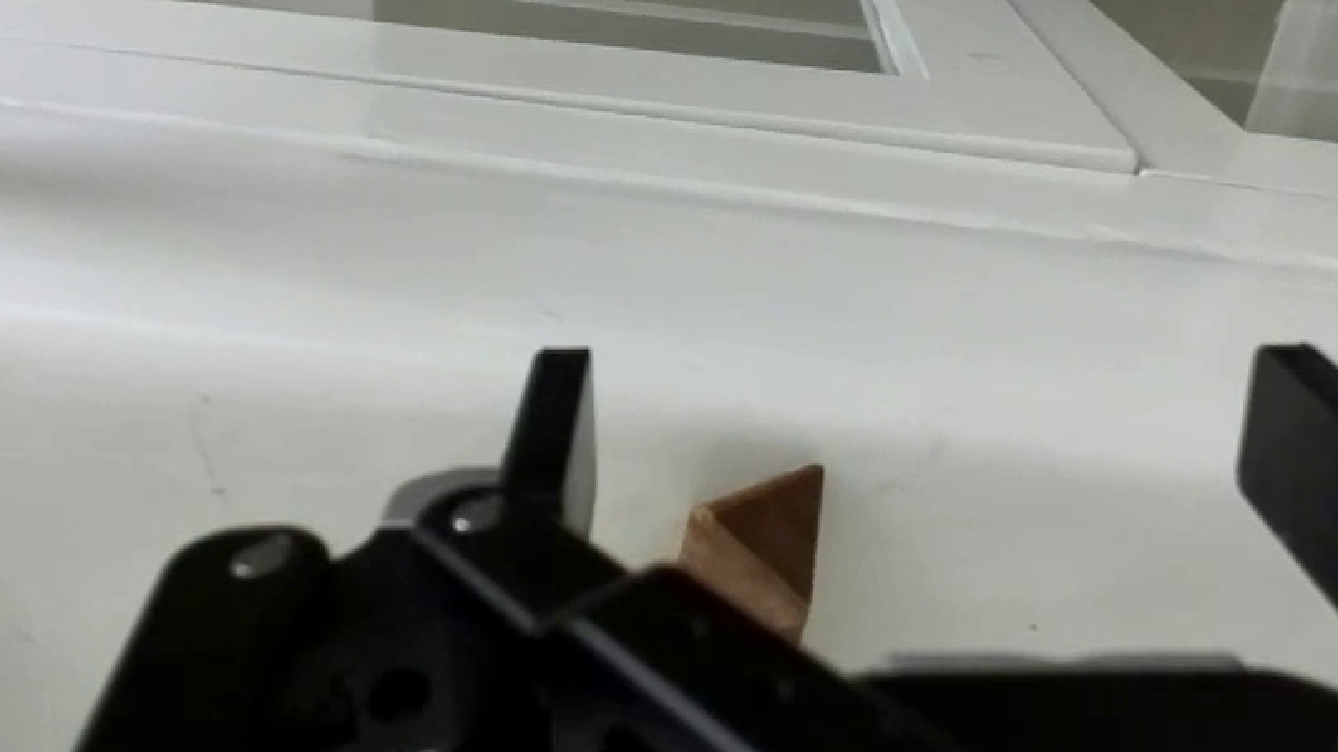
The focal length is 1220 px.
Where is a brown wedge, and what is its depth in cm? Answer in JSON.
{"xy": [766, 540], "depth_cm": 19.4}
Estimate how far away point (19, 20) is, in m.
0.350
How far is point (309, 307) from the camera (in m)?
0.212
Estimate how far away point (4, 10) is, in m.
0.356
